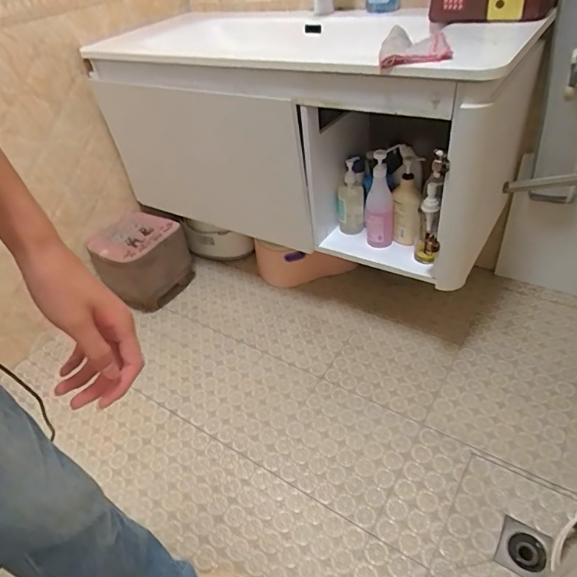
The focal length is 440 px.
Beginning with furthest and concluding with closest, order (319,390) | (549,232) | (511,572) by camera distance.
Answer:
(549,232), (319,390), (511,572)

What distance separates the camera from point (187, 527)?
3.297 feet

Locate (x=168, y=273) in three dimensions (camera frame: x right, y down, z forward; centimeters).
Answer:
(-44.4, -5.6, 161.2)

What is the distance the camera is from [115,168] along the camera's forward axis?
1532 millimetres

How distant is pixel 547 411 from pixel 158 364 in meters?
1.121

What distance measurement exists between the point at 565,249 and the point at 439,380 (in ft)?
2.091

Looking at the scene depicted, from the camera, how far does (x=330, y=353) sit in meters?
1.345

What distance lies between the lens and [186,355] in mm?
1422

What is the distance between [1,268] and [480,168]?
1.408 m

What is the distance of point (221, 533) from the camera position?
0.986 meters

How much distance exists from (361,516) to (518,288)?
3.082 ft

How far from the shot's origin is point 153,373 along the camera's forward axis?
4.505 ft

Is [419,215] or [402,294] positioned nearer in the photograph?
[419,215]

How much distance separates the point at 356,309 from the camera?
58.70 inches

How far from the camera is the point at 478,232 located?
47.35 inches

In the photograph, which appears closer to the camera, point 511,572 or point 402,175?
point 511,572

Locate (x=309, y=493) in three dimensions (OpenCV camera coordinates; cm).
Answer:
(4.8, 48.1, 102.3)

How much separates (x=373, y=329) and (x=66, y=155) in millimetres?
1126

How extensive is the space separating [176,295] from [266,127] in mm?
826

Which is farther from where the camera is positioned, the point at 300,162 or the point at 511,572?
the point at 300,162

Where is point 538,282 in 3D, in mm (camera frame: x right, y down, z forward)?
(894, -23, 1560)

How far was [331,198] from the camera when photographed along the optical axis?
4.093 feet

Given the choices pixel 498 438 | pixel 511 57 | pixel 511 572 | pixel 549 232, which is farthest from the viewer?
pixel 549 232
